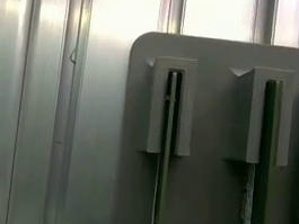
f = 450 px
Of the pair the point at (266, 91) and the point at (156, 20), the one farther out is the point at (156, 20).
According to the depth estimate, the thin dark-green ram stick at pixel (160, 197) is 15.6 cm from the camera.
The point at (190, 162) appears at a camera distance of 18.2 cm.
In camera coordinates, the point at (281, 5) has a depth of 19.8 cm.
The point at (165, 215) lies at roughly 18.0 cm from the camera.
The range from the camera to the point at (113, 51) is 18.8 cm.
